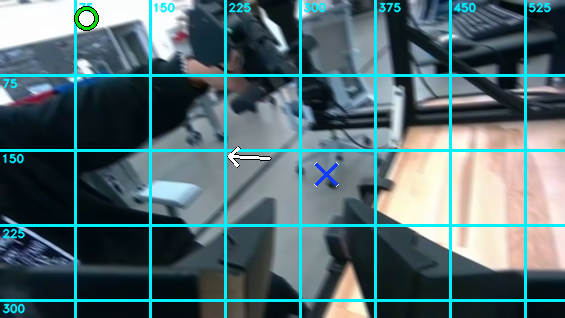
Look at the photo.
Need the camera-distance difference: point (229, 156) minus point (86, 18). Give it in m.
-1.06
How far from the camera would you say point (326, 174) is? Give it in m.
2.28
